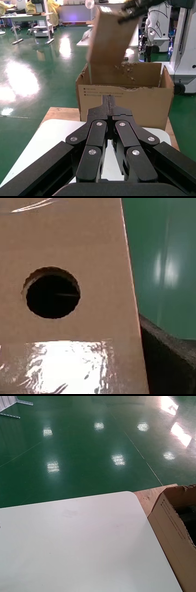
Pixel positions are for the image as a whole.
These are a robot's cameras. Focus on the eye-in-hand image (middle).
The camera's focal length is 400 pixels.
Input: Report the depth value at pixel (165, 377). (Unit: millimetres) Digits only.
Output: 131
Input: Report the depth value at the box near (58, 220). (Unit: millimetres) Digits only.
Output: 137
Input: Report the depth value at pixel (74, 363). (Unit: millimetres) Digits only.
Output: 121
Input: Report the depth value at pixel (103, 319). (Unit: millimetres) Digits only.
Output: 128
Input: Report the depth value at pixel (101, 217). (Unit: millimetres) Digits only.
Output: 141
